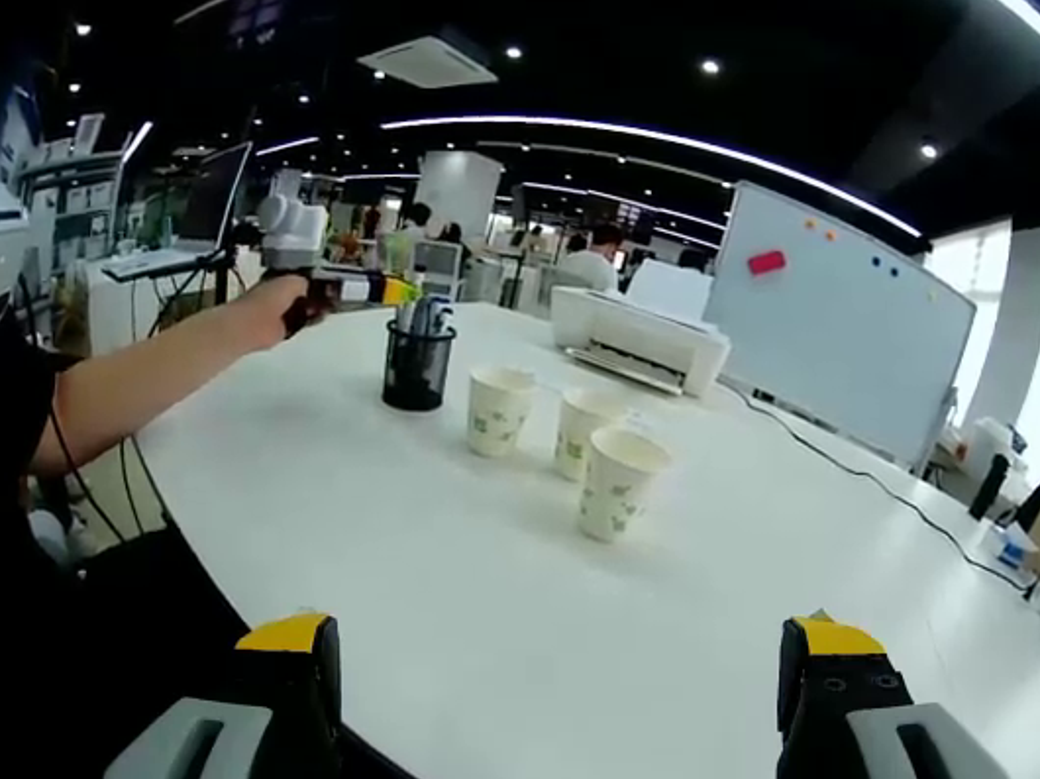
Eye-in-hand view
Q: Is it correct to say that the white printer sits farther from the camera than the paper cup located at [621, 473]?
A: yes
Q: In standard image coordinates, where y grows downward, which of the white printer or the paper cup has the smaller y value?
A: the white printer
